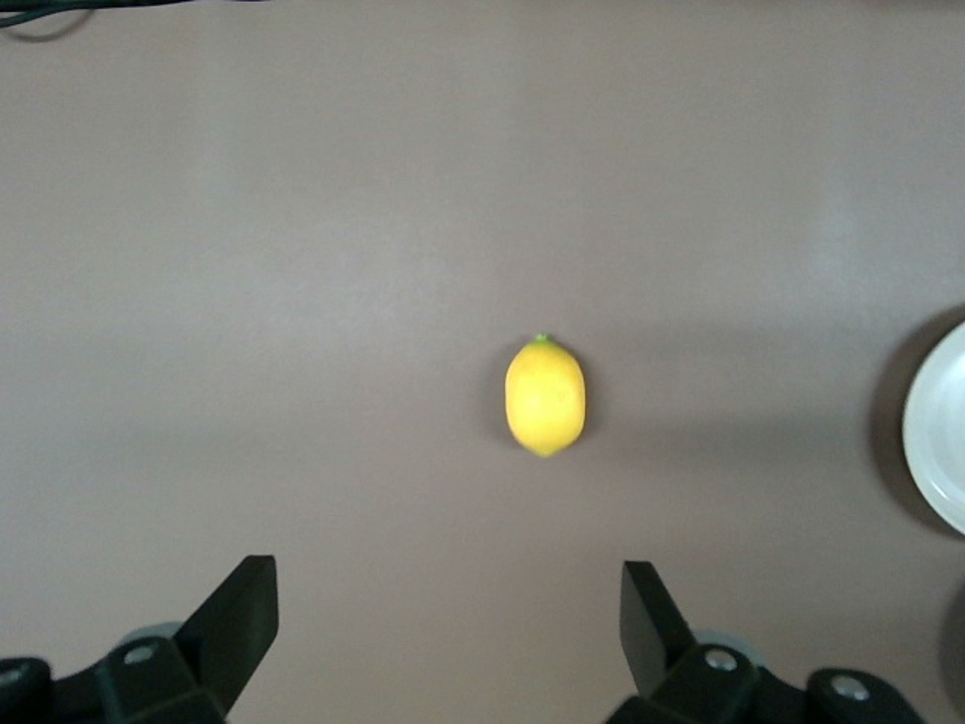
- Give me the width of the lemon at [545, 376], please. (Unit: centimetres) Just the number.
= 5.9
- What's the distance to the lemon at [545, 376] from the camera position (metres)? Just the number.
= 0.438
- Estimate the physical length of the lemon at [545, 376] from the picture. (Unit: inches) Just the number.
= 3.7
